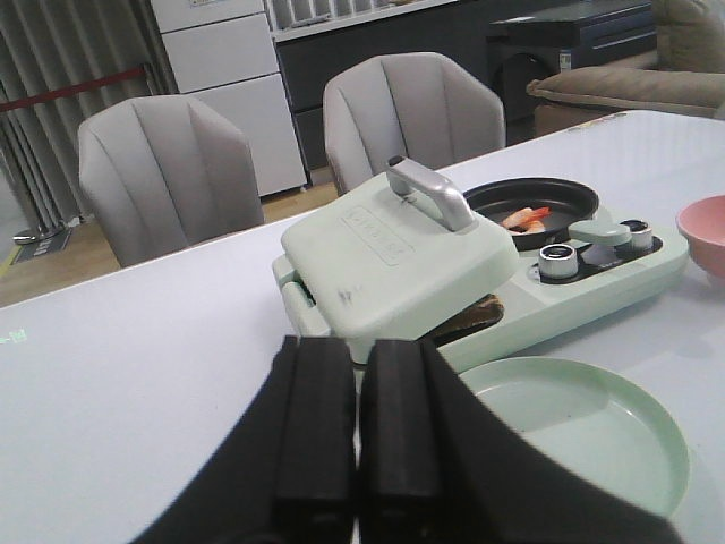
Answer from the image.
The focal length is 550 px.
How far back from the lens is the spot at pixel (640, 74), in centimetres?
164.7 centimetres.
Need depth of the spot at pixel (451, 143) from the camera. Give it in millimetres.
1492 millimetres.
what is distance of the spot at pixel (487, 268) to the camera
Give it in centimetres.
44.0 centimetres.
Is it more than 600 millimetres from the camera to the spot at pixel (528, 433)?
No.
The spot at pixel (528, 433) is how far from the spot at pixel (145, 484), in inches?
12.2 inches.
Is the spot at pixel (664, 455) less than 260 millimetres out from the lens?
No.
